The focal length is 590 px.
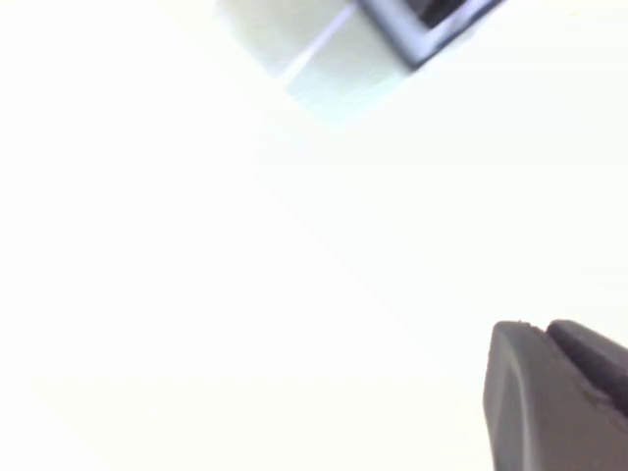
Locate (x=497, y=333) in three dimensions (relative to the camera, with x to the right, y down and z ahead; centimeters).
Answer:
(3.5, 1.6, 11.0)

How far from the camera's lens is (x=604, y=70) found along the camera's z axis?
0.626 ft

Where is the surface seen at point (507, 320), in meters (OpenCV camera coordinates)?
(0.066, 0.026, 0.200)

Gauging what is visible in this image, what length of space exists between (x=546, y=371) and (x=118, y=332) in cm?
17.9

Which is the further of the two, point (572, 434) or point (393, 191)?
point (393, 191)

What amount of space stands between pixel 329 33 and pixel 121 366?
14.7 centimetres

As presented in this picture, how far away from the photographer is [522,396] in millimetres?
84

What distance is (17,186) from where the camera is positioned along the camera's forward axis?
0.759 feet

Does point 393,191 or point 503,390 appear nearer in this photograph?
point 503,390

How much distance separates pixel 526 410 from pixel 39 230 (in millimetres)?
204

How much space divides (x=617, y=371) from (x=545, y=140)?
12.3cm

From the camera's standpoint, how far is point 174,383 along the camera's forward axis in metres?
0.23

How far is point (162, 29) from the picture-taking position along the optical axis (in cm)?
21.8

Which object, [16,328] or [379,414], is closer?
[379,414]

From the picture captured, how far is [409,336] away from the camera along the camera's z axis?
209 millimetres

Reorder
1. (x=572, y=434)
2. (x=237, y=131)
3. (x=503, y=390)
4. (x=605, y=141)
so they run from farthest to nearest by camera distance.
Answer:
(x=237, y=131) → (x=605, y=141) → (x=503, y=390) → (x=572, y=434)

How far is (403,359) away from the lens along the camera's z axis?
0.21 metres

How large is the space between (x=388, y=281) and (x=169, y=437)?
0.10 meters

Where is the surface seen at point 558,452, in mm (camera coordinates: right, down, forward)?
(27, 23, 66)

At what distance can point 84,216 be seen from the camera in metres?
0.23

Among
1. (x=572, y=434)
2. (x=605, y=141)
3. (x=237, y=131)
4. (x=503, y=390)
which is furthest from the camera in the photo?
(x=237, y=131)

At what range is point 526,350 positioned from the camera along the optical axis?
0.10m

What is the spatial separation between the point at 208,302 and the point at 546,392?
0.519 ft
